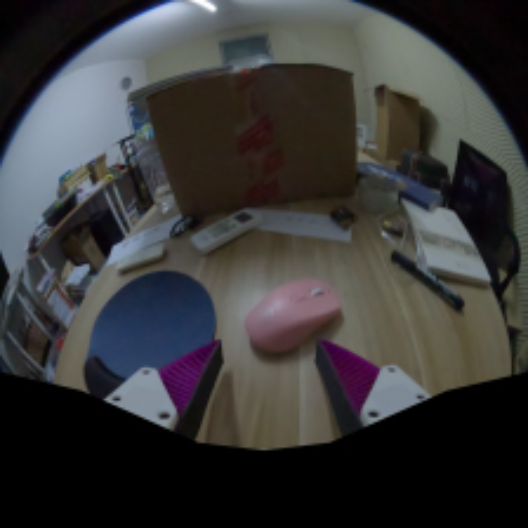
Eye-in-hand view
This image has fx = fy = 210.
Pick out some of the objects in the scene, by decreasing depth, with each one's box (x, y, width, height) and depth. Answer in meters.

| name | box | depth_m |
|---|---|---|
| white paper sheet | [106, 214, 76, 52] | 0.436 |
| clear plastic container | [137, 139, 40, 75] | 0.420 |
| white remote control | [191, 210, 71, 45] | 0.370 |
| white paper sheet | [257, 210, 94, 33] | 0.369 |
| clear plastic container | [358, 174, 43, 40] | 0.353 |
| white remote control | [118, 243, 47, 30] | 0.349 |
| cardboard box | [146, 64, 210, 150] | 0.333 |
| dark blue mouse pad | [87, 271, 127, 109] | 0.248 |
| pink computer mouse | [245, 278, 97, 76] | 0.201 |

